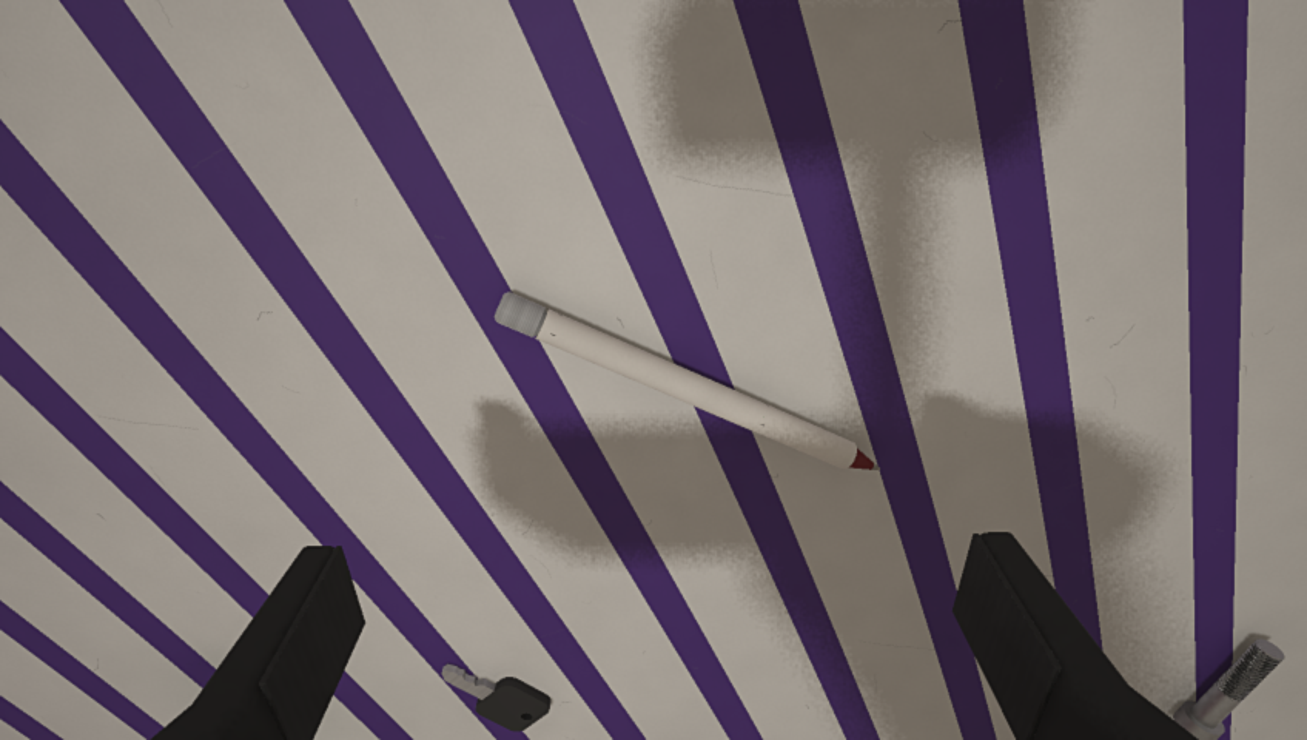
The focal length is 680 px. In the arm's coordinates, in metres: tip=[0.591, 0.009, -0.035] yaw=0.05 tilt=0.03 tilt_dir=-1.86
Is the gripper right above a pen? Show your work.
Pen: pixel (677, 383)
Where the gripper would land: (656, 384)
Error right in the picture ≈ 0.004 m
Error up in the picture ≈ 0.005 m
Picture right, in the arm's axes = (cos(yaw), sin(yaw)) = (cos(0.05), sin(0.05)) = (0.999, 0.050)
Picture up, in the arm's axes = (-sin(yaw), cos(yaw)) = (-0.050, 0.999)
Move = error right × picture right + error up × picture up = 0.004 × (0.999, 0.050) + 0.005 × (-0.050, 0.999) = (0.004, 0.005) m
Target = tip + move = (0.591, 0.009) + (0.004, 0.005) = (0.595, 0.014) m
Length of the move = √(0.004² + 0.005²) = 0.006 m
Lined up (within 0.02 m)? 0.006 < 0.02, so yes
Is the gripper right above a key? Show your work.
Key: pixel (501, 699)
Where the gripper would land: (656, 384)
Error right in the picture ≈ -0.054 m
Error up in the picture ≈ -0.122 m
Picture right, in the arm's axes = (cos(yaw), sin(yaw)) = (cos(0.05), sin(0.05)) = (0.999, 0.050)
Picture up, in the arm's axes = (-sin(yaw), cos(yaw)) = (-0.050, 0.999)
Move = error right × picture right + error up × picture up = -0.054 × (0.999, 0.050) + (-0.122) × (-0.050, 0.999) = (-0.048, -0.125) m
Target = tip + move = (0.591, 0.009) + (-0.048, -0.125) = (0.543, -0.116) m
Length of the move = √((-0.048)² + (-0.125)²) = 0.134 m
Lined up (within 0.02 m)? 0.134 ≥ 0.02, so no
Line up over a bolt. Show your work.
Bolt: pixel (1229, 691)
Where the gripper would land: (656, 384)
Error right in the picture ≈ 0.186 m
Error up in the picture ≈ -0.114 m
Picture right, in the arm's axes = (cos(yaw), sin(yaw)) = (cos(0.05), sin(0.05)) = (0.999, 0.050)
Picture up, in the arm's axes = (-sin(yaw), cos(yaw)) = (-0.050, 0.999)
Move = error right × picture right + error up × picture up = 0.186 × (0.999, 0.050) + (-0.114) × (-0.050, 0.999) = (0.192, -0.105) m
Target = tip + move = (0.591, 0.009) + (0.192, -0.105) = (0.783, -0.096) m
Length of the move = √(0.192² + (-0.105)²) = 0.219 m
Lined up already (within 0.02 m)? 0.219 ≥ 0.02, so no
